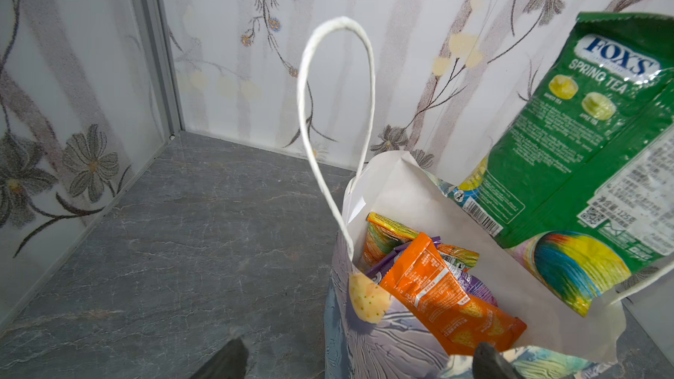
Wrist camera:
side offset from the fingertips to the orange packet at (x=461, y=319) (inches; count right as positive): 4
end effector line-up move for the green packet at (x=585, y=192) (inches; count right and down as positive): 6, -1
forward gap from the gripper tips along the gripper's pointing direction to the orange packet at (x=461, y=319) (inches): 4
remaining fingertip advance to the green packet at (x=585, y=192) (inches): 3
